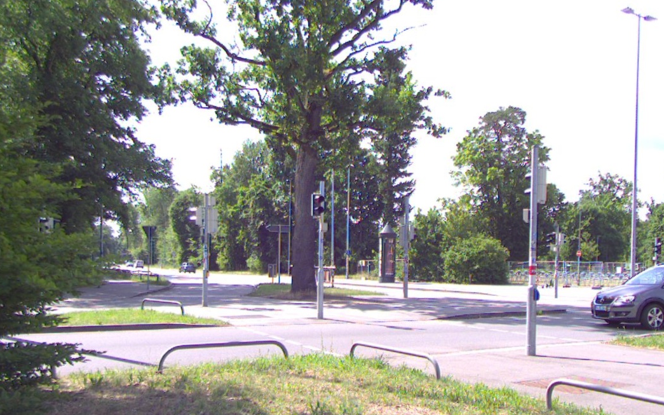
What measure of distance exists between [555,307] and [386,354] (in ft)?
39.5

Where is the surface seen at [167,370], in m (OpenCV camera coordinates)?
(-1.94, 1.84, 7.17)

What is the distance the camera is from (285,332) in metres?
12.4

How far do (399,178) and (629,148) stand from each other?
41.9 m

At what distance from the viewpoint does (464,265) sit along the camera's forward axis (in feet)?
181

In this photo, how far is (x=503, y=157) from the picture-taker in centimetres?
8067

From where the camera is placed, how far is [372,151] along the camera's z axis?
70727 mm

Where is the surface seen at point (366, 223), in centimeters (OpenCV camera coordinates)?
(401, 186, 7458)

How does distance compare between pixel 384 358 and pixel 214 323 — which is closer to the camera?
pixel 384 358

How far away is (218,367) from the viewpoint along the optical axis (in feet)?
24.9

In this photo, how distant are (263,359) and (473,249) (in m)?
48.3

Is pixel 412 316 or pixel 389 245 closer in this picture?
pixel 412 316

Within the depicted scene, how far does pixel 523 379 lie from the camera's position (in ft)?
26.0

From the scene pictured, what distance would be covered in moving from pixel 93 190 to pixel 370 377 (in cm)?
2577

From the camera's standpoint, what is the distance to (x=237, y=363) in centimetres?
783

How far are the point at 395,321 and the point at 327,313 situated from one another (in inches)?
84.9

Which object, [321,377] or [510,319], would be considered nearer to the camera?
[321,377]

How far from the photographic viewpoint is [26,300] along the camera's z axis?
13.1 feet

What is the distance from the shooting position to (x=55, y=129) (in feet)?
102

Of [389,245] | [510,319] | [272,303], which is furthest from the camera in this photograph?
[389,245]

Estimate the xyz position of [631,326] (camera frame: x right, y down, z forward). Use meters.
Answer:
(7.15, 2.75, 15.02)

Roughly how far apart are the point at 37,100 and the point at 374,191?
7122cm

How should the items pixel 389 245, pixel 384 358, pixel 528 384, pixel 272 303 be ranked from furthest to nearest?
pixel 389 245 > pixel 272 303 > pixel 384 358 > pixel 528 384
